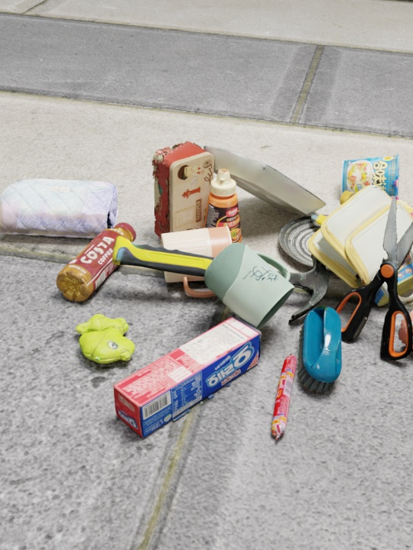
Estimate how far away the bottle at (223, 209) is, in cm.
116.0
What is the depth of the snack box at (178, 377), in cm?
90.6
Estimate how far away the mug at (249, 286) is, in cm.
98.9
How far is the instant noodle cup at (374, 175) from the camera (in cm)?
135.6
